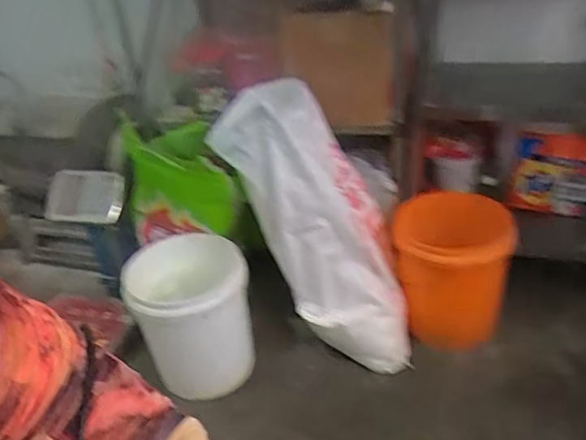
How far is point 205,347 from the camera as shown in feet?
4.750

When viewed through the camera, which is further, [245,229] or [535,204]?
[535,204]

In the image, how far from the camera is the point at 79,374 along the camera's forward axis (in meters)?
0.354

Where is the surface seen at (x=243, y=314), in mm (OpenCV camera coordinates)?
(-133, 255, 1499)

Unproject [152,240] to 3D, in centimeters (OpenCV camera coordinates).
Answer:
(-40.1, 5.9, 158.0)

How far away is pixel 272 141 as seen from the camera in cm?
126.8

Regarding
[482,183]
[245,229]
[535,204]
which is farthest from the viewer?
[482,183]

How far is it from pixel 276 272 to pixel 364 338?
29.7 cm

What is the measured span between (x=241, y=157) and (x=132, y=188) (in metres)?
0.389

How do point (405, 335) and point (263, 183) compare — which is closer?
point (263, 183)

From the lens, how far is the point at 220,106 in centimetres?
150.0

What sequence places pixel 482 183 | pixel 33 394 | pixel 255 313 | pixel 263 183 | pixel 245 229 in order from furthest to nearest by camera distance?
pixel 482 183 → pixel 255 313 → pixel 245 229 → pixel 263 183 → pixel 33 394

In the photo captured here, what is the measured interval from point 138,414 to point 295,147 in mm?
976

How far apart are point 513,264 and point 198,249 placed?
1004 millimetres

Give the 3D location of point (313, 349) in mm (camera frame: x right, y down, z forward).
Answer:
(60, 373, 1600)

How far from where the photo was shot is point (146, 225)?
155.4 centimetres

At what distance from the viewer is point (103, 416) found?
1.139 feet

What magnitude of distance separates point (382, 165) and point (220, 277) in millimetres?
608

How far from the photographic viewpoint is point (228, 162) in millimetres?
1341

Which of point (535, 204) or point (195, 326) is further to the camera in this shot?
point (535, 204)

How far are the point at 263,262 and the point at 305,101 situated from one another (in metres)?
0.476

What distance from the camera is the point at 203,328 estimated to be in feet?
4.737

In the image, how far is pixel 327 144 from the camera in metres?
1.329
